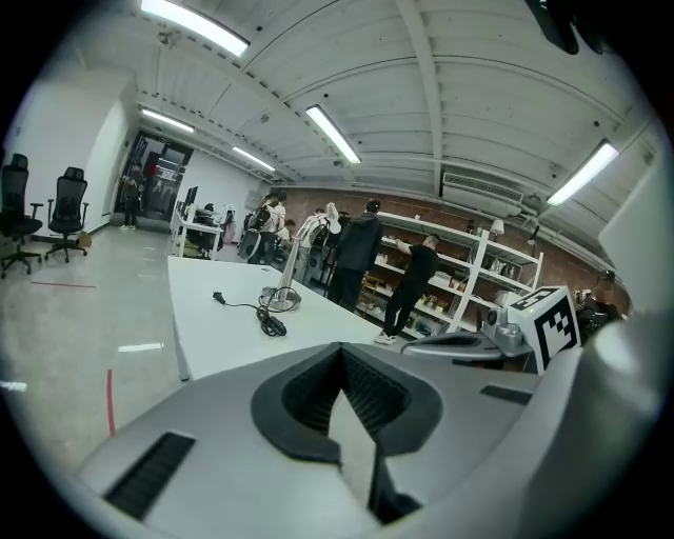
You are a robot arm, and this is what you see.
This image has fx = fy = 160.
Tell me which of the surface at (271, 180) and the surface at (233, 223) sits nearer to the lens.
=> the surface at (233, 223)
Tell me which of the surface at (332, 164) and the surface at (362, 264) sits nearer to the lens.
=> the surface at (362, 264)
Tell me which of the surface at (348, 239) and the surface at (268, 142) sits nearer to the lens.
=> the surface at (348, 239)
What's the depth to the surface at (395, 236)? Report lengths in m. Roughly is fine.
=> 3.0 m
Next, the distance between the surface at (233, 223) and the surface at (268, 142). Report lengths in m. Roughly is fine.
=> 2.2 m
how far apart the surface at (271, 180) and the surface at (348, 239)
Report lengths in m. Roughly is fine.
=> 4.5 m
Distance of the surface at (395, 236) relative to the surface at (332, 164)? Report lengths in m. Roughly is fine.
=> 2.2 m
